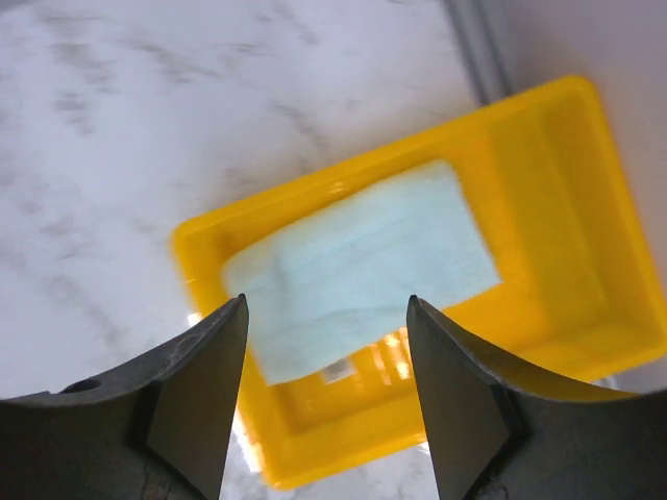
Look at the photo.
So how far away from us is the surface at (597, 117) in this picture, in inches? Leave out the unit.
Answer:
12.3
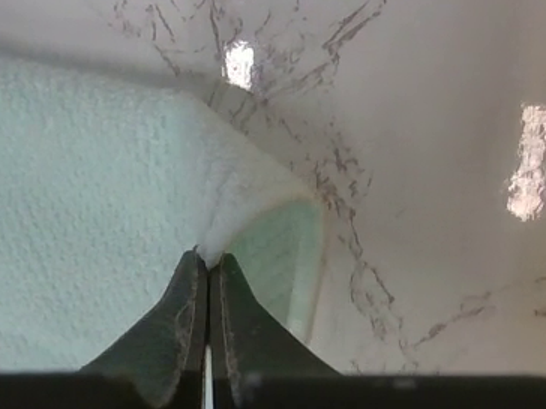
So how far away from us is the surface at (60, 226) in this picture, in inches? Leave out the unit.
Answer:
7.2
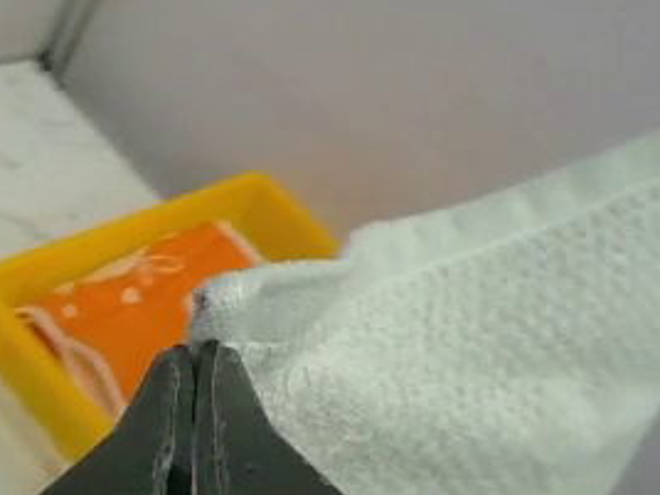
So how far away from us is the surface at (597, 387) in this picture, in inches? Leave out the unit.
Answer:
8.7
